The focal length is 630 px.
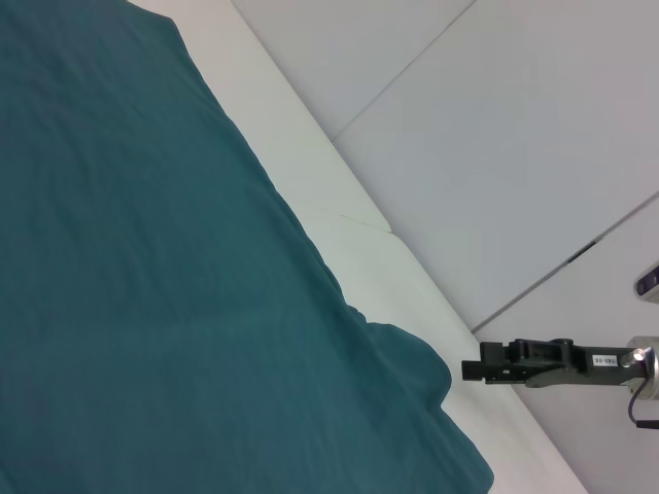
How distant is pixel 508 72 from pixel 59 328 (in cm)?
74.2

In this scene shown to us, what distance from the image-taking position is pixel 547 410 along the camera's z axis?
2.684ft

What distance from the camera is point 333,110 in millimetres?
1018

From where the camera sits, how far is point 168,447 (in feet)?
0.972

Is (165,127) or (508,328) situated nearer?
(165,127)

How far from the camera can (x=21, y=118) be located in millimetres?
385

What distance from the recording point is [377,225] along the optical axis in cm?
88.1

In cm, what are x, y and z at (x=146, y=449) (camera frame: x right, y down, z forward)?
(-7.9, 9.0, 28.6)

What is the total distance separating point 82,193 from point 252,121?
397 millimetres

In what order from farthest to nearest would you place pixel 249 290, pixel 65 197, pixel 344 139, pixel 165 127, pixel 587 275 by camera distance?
pixel 344 139
pixel 587 275
pixel 165 127
pixel 249 290
pixel 65 197

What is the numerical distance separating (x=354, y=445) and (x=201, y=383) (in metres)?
0.132

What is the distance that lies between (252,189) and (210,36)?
14.55 inches

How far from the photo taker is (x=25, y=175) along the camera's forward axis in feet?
1.150

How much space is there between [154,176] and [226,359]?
0.163 metres

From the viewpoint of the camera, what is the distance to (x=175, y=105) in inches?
23.29

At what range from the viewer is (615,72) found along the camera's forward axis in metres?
0.795

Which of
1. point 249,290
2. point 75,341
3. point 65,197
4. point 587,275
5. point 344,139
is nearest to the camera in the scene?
point 75,341

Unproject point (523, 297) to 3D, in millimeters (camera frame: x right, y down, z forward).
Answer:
(268, 63, 843)

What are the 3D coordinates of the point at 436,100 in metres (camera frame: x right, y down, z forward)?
(0.166, -0.222, 0.923)

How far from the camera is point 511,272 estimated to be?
85.3 centimetres

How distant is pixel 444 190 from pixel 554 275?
0.194 m
